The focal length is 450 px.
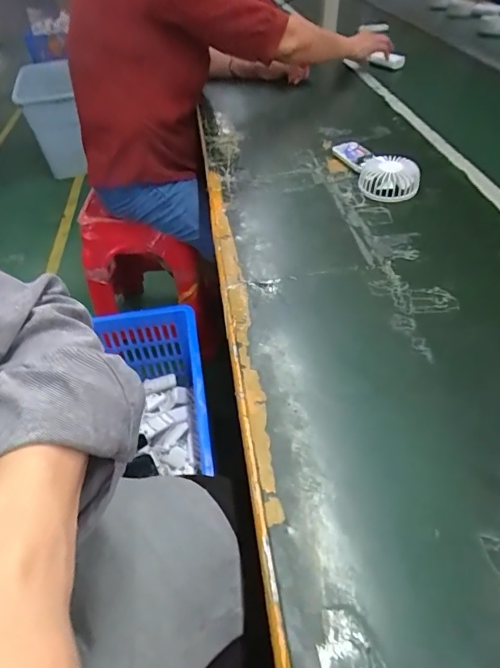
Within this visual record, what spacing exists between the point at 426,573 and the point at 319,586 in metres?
0.077

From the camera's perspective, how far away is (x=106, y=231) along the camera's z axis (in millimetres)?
1109

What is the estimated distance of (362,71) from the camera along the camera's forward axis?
1018 mm

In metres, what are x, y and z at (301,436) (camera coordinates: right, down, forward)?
(0.047, 0.093, 0.405)

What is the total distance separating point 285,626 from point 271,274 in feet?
1.259

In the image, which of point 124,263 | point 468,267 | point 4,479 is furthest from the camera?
point 124,263

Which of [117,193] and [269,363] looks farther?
[117,193]

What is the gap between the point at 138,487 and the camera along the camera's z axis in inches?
18.80

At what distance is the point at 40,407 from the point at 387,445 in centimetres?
28.4

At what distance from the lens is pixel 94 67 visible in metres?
0.861

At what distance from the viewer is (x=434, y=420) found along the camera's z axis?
394mm

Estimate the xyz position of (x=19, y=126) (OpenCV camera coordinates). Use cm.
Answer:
(-106.8, -96.3, 207.3)

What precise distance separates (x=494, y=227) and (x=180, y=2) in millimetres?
692

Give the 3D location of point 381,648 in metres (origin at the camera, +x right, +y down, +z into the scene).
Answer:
(0.085, 0.204, 0.290)

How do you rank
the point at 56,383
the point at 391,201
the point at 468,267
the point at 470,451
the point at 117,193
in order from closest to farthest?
the point at 56,383 < the point at 470,451 < the point at 468,267 < the point at 391,201 < the point at 117,193

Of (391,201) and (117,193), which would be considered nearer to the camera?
(391,201)

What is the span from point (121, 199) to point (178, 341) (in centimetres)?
36.1

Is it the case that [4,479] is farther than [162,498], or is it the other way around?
[162,498]

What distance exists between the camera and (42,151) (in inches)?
82.44

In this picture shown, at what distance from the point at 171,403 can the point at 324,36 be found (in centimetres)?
85.9

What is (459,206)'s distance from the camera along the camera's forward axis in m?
0.623

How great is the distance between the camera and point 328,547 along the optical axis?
337mm

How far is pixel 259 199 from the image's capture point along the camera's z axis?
28.37 inches
